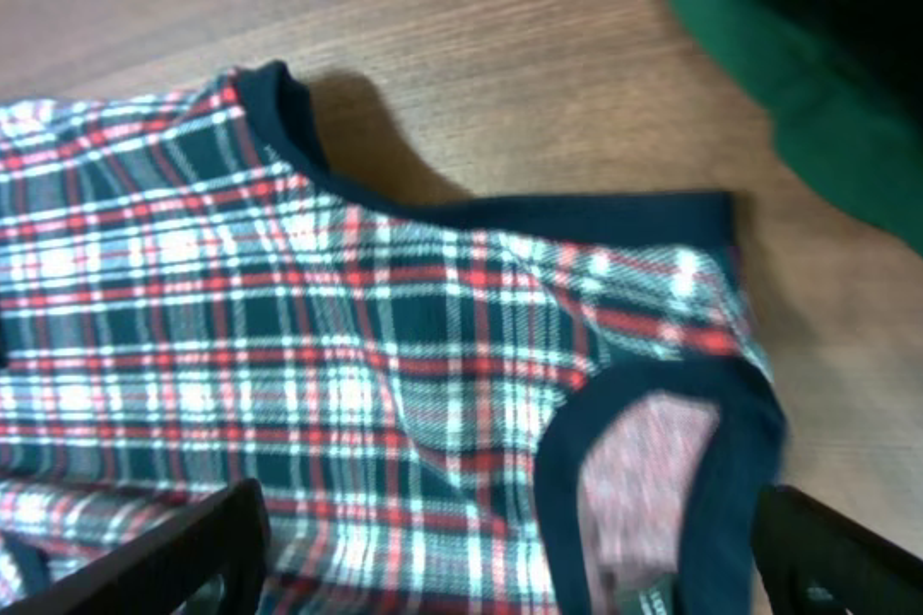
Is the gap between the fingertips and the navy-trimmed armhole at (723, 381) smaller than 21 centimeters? yep
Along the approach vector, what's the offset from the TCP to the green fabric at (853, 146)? About 9.7 centimeters along the axis.
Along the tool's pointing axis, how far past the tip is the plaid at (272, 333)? 14.7 centimeters.
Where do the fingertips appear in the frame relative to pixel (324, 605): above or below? The fingertips appear above pixel (324, 605) in the frame.
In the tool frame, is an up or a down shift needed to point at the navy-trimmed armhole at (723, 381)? It's down.
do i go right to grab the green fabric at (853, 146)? yep
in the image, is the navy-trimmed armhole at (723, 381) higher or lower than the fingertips In the image, the navy-trimmed armhole at (723, 381) appears higher than the fingertips.
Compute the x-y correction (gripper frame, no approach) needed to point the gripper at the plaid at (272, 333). Move 11.3 centimeters to the left and 4.3 centimeters down.
